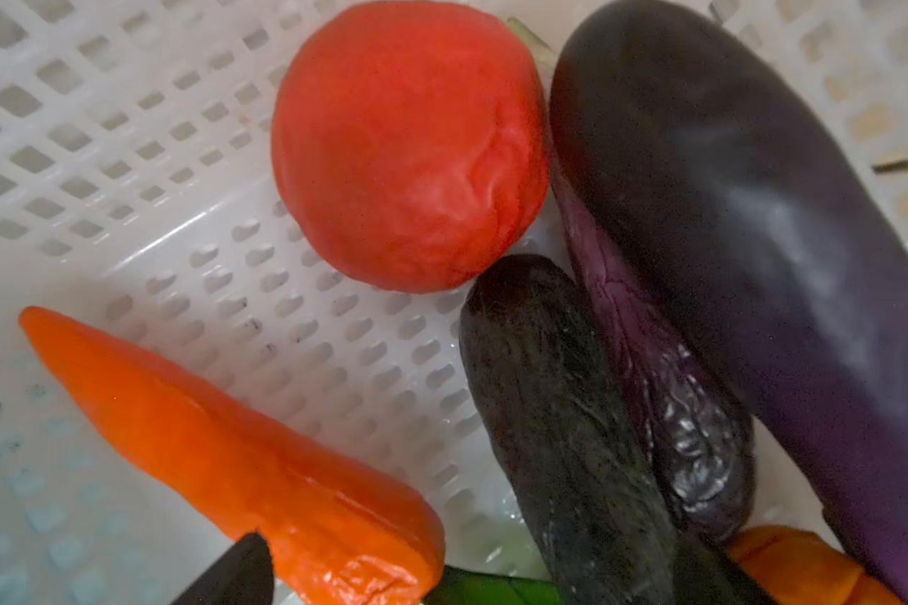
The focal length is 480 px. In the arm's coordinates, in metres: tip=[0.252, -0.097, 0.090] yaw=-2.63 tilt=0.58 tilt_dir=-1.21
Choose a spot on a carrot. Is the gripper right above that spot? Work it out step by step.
Carrot: pixel (352, 529)
Spot straight below the gripper: (449, 464)
Error right in the picture ~ -0.028 m
Error up in the picture ~ -0.007 m
Picture right, in the arm's axes = (cos(yaw), sin(yaw)) = (cos(-2.63), sin(-2.63)) = (-0.872, -0.490)
Picture up, in the arm's axes = (-sin(yaw), cos(yaw)) = (0.490, -0.872)
Move = error right * picture right + error up * picture up = -0.028 * (-0.872, -0.490) + (-0.007) * (0.490, -0.872) = (0.021, 0.020) m
Target = tip + move = (0.252, -0.097) + (0.021, 0.020) = (0.273, -0.077) m
Distance to move = sqrt(0.021**2 + 0.020**2) = 0.029 m
Lined up (within 0.02 m)? 0.029 >= 0.02, so no
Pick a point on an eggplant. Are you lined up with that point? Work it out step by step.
Eggplant: pixel (704, 163)
Spot straight below the gripper: (449, 464)
Error right in the picture ~ 0.046 m
Error up in the picture ~ 0.073 m
Picture right, in the arm's axes = (cos(yaw), sin(yaw)) = (cos(-2.63), sin(-2.63)) = (-0.872, -0.490)
Picture up, in the arm's axes = (-sin(yaw), cos(yaw)) = (0.490, -0.872)
Move = error right * picture right + error up * picture up = 0.046 * (-0.872, -0.490) + 0.073 * (0.490, -0.872) = (-0.004, -0.086) m
Target = tip + move = (0.252, -0.097) + (-0.004, -0.086) = (0.248, -0.183) m
Distance to move = sqrt((-0.004)**2 + (-0.086)**2) = 0.086 m
Lined up (within 0.02 m)? 0.086 >= 0.02, so no
